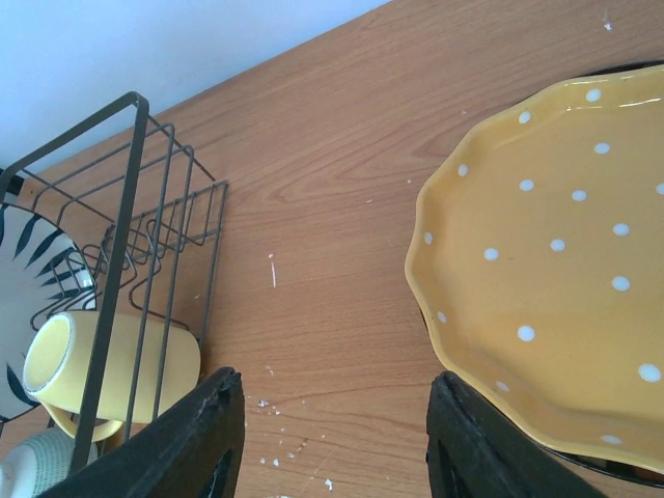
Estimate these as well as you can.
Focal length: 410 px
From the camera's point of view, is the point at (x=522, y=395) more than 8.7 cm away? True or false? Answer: True.
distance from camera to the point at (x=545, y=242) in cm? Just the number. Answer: 20.8
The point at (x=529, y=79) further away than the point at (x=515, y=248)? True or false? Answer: True.
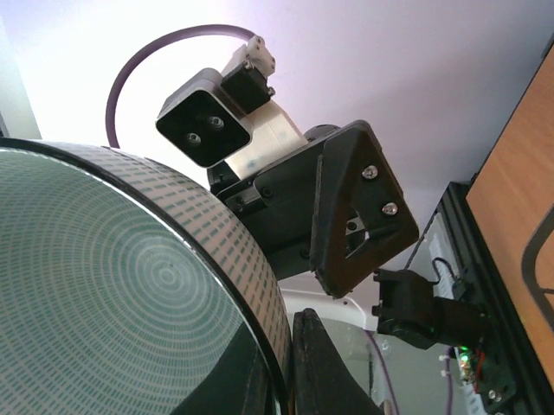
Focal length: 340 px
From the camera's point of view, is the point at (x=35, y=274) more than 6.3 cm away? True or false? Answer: True.
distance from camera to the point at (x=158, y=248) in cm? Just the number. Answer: 12.6
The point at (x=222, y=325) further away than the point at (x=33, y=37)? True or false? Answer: False.
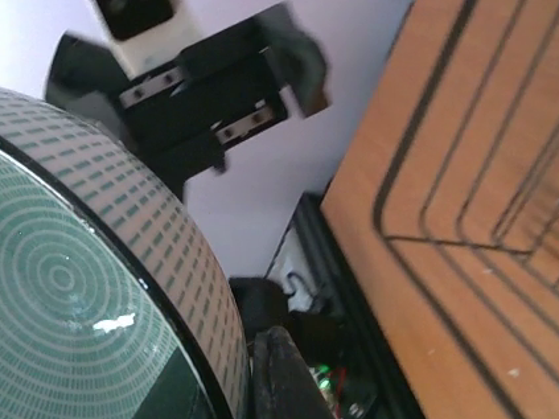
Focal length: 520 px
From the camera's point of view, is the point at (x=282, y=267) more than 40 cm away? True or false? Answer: True.
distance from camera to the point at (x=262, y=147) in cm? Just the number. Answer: 82.6
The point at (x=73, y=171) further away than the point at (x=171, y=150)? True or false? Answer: False.
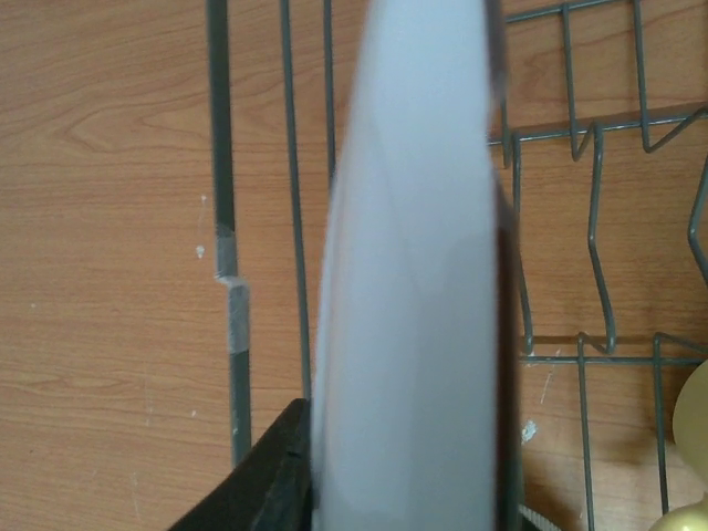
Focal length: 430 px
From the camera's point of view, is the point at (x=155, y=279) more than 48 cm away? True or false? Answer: False.
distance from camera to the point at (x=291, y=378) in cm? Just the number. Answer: 26.2
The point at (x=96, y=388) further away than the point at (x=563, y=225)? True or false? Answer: True.
